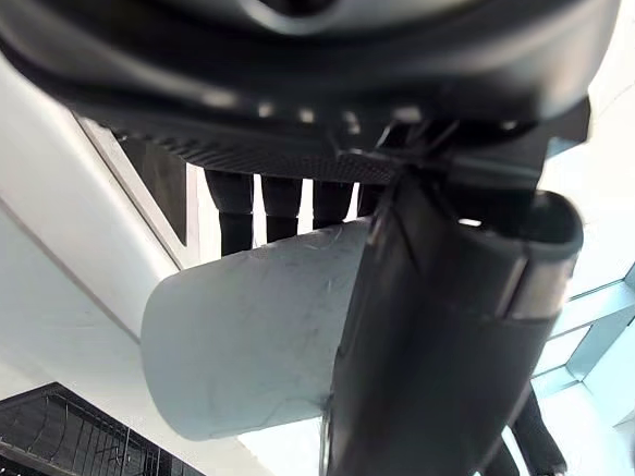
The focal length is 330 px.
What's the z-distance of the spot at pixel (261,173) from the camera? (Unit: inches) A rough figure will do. about 3 inches
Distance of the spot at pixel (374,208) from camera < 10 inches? yes
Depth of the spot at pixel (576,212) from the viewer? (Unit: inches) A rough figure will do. about 2 inches
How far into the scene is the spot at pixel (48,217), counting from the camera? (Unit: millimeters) about 112 millimeters
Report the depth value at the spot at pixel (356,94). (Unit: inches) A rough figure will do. about 2 inches
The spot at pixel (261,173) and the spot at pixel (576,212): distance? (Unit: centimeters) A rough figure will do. about 7 centimeters
